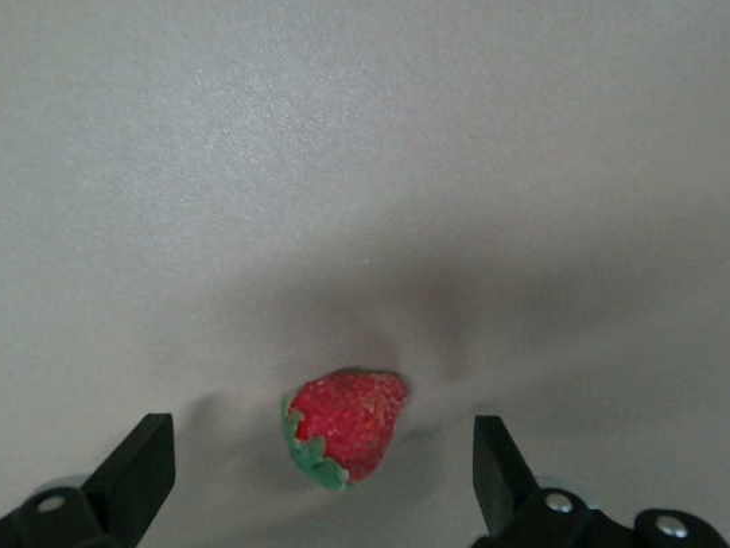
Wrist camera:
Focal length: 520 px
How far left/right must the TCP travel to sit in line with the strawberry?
6 mm right, more or less.

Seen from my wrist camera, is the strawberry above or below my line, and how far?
The strawberry is 15 mm up.

